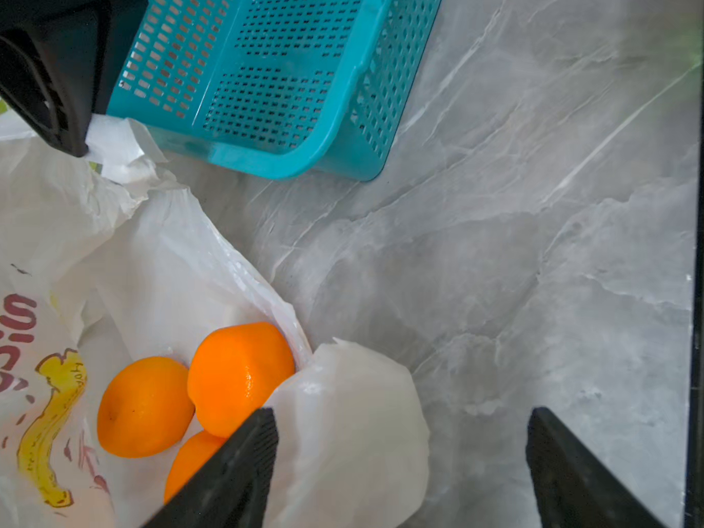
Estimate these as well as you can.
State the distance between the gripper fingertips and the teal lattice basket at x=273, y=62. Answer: 37.8 cm in a straight line.
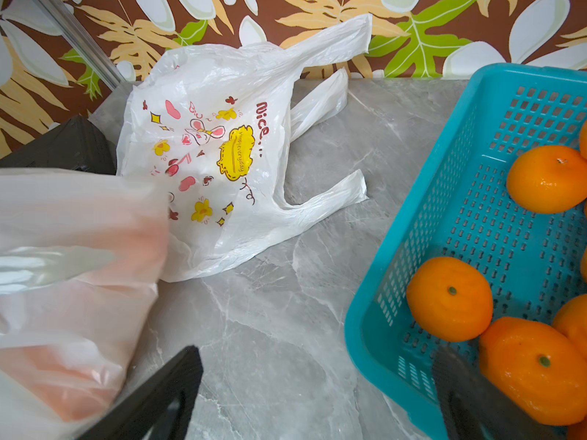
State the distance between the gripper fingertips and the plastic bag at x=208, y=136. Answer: 43.4 cm in a straight line.
